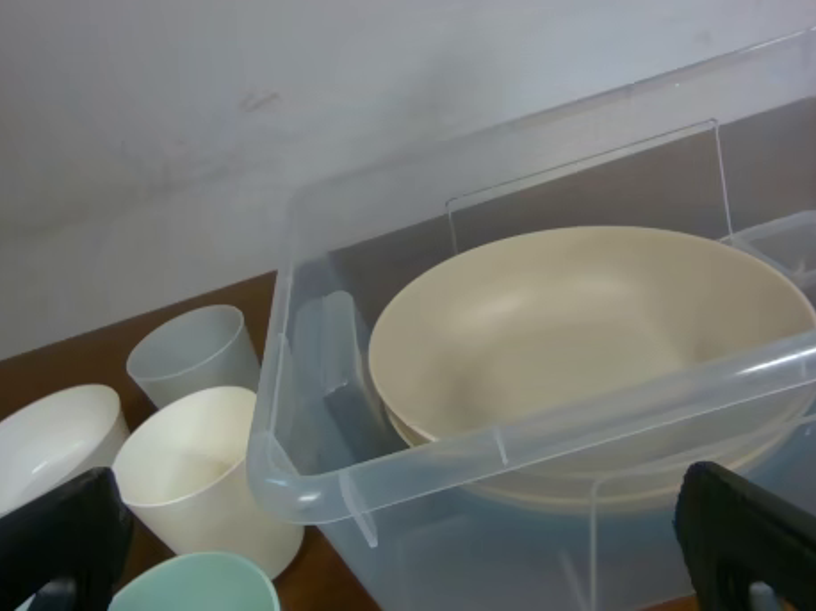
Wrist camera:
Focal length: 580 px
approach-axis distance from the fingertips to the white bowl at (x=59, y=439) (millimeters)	259
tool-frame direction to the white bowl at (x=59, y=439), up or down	down
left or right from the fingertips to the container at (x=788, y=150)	right
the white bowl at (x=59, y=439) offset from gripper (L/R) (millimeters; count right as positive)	-256
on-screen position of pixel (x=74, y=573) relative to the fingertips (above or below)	below
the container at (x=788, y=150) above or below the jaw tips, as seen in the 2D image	above
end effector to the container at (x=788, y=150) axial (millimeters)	337
